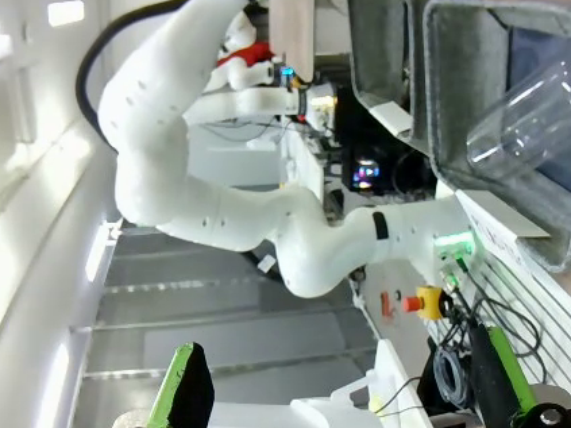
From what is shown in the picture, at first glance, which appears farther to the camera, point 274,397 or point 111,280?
point 111,280

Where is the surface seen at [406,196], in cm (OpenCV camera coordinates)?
(74.5, -11.1, 296.6)

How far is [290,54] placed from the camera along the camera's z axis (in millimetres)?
2136

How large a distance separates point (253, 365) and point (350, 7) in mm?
3579

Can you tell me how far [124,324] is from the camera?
4.262m

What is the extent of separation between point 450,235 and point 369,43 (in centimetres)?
40.4

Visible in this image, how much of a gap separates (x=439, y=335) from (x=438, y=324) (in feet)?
0.089

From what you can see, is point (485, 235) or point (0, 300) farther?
point (0, 300)

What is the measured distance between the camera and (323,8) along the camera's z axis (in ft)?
6.574

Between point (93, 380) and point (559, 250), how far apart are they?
3.847 meters

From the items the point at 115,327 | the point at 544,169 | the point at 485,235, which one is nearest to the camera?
the point at 544,169

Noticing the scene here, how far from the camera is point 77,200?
4.416 m

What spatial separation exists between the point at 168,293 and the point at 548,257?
4.624 metres

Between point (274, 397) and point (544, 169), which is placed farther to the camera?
point (274, 397)

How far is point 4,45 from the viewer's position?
284.2cm

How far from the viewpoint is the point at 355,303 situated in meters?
4.654

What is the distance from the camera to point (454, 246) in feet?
3.053

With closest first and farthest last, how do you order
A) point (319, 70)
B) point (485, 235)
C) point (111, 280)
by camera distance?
point (485, 235)
point (319, 70)
point (111, 280)

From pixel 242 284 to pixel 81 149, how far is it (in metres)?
2.116

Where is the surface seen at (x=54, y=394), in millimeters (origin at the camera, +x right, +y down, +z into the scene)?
(-1711, 1297, 3167)

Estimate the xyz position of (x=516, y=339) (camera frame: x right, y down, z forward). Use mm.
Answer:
(414, 226, 800)

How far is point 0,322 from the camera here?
260.9cm

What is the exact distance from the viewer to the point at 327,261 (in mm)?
888
